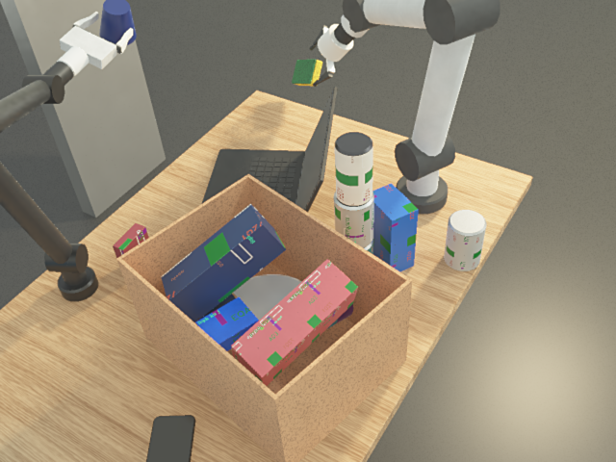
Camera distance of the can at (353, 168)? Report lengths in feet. About 3.8 feet.
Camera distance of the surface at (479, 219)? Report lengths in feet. About 4.4 feet.
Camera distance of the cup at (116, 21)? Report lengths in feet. About 5.0 feet.
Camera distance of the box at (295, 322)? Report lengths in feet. About 3.4 feet.
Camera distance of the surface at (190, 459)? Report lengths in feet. About 3.7 feet.
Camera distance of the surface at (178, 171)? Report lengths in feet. About 5.5 feet.
